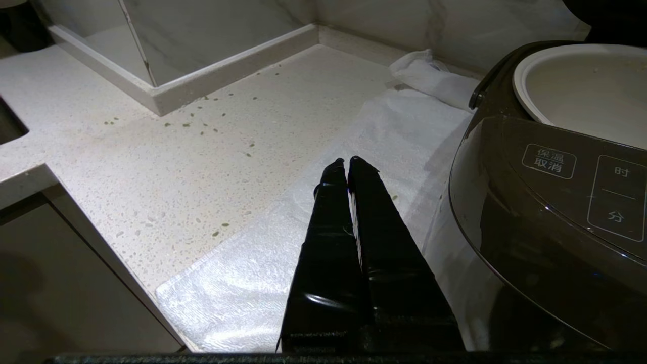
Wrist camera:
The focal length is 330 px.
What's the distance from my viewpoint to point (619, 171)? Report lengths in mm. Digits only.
150

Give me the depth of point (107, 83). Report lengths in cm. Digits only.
65.3

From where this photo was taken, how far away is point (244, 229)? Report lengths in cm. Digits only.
38.5

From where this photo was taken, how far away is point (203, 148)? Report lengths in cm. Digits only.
50.5

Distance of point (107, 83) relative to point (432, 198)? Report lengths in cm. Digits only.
65.9

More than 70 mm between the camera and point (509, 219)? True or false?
true

